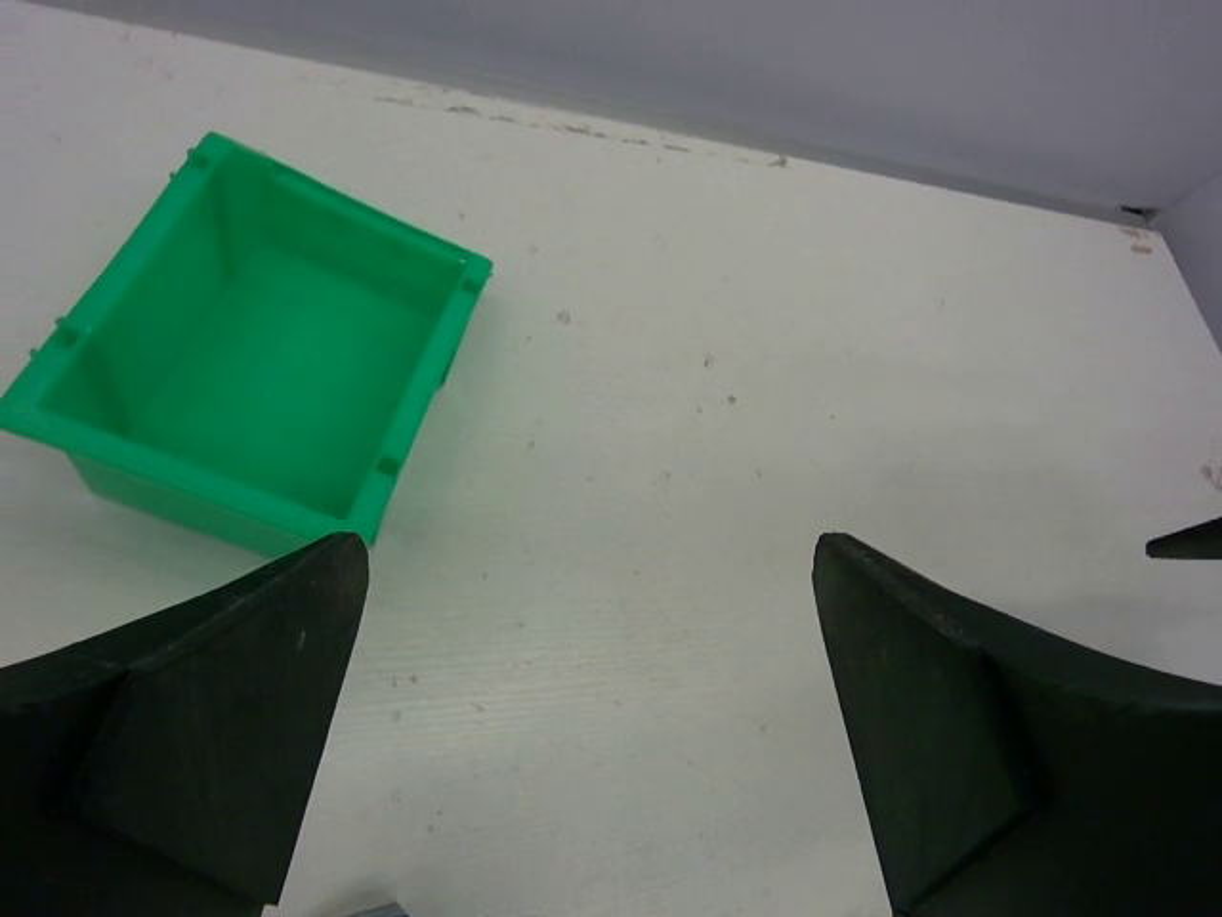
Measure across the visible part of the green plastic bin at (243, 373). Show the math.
Physical size ≈ 12.1 cm
Edge pixels: (94, 284), (415, 432)
Size in the image = √((415 - 94)² + (432 - 284)²) = 353 px
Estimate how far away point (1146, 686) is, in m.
0.071
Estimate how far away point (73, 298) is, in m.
0.329
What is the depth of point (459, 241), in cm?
41.9
